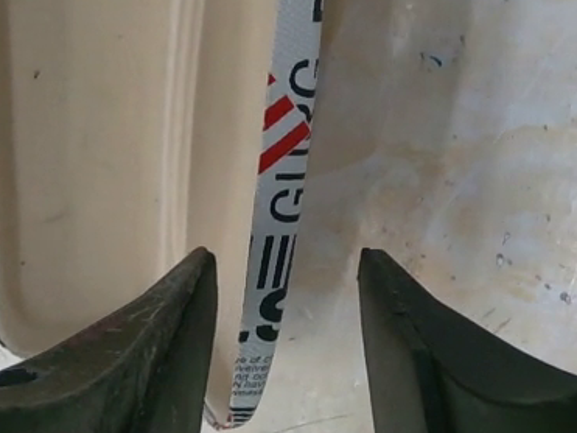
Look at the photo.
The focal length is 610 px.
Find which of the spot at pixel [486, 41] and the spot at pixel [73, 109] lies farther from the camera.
The spot at pixel [73, 109]
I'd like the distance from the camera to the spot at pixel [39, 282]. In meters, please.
About 0.193 meters
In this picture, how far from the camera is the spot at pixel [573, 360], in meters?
About 0.180 meters
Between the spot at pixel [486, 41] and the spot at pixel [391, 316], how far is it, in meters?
About 0.092 meters
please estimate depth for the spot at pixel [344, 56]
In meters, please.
About 0.172 meters
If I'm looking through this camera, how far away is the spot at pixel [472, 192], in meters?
About 0.173 meters
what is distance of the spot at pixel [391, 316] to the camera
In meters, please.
About 0.100 meters
